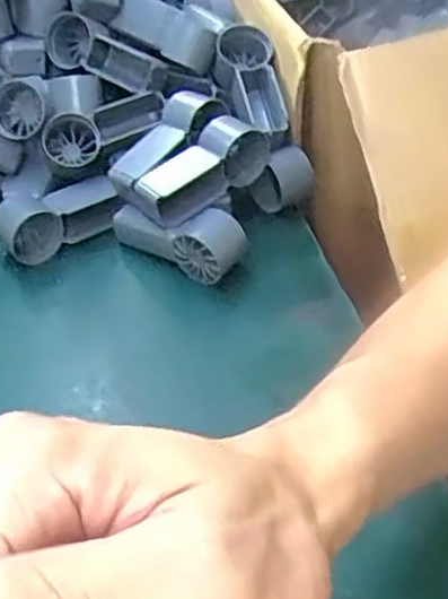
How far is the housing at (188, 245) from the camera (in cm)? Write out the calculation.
Edge pixels: (126, 205), (238, 262)
True span ≈ 8.3 cm
Span in pixels = sqrt((238 - 126)^2 + (262 - 205)^2) = 126 px
Focal length ≈ 770 px
Depth = focal length * true span / span in pixels = 770 * 8.3 / 126 = 50.7 cm
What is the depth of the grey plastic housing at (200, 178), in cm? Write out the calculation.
Edge pixels: (149, 218), (259, 130)
True span ≈ 9.3 cm
Span in pixels = sqrt((259 - 149)^2 + (218 - 130)^2) = 141 px
Depth = focal length * true span / span in pixels = 770 * 9.3 / 141 = 50.8 cm
